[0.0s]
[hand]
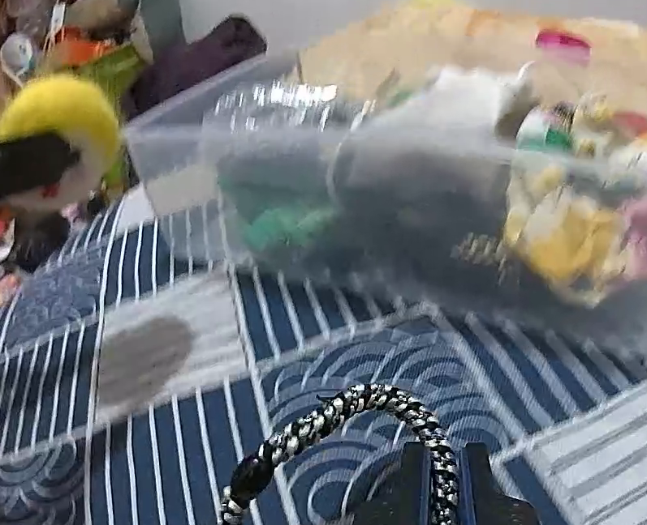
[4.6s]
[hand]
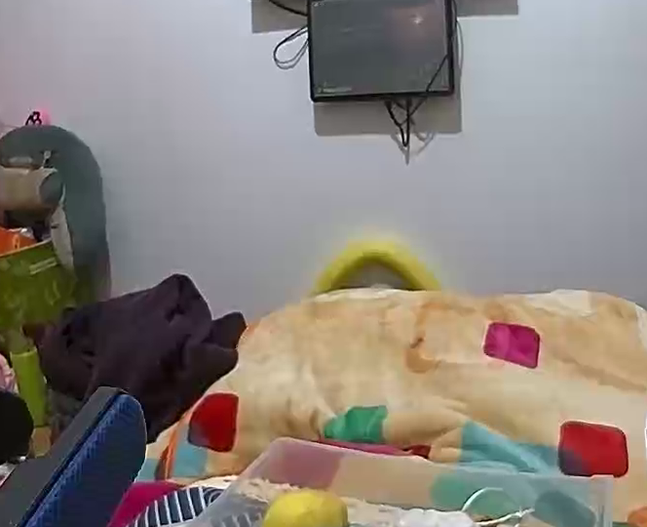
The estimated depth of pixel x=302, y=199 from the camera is 1731 mm.
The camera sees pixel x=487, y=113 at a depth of 1535 mm.
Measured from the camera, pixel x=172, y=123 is 1775 mm away.
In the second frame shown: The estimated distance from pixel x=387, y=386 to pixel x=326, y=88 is 976 mm.
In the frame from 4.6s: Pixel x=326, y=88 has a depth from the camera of 1558 mm.
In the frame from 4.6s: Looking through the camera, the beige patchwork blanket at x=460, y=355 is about 844 mm away.
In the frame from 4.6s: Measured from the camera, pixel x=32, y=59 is 1855 mm away.
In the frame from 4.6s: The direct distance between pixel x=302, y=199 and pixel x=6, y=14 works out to 1323 mm.
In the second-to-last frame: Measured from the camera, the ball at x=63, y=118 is 139 mm away.
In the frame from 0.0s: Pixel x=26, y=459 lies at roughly 172 mm from the camera.
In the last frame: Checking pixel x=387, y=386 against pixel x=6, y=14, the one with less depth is pixel x=387, y=386.
